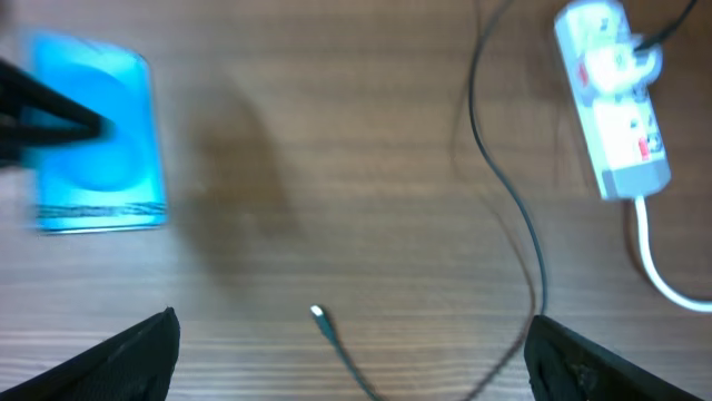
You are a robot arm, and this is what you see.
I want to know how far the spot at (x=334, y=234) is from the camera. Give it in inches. 14.6 inches.
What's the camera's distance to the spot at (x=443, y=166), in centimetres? 38.0 centimetres.
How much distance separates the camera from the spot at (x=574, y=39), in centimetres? 37.1 centimetres.
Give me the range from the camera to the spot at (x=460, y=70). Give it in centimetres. 39.3 centimetres.
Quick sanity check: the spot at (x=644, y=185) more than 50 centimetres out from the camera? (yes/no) No.
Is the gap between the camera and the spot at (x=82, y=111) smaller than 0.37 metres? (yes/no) Yes.
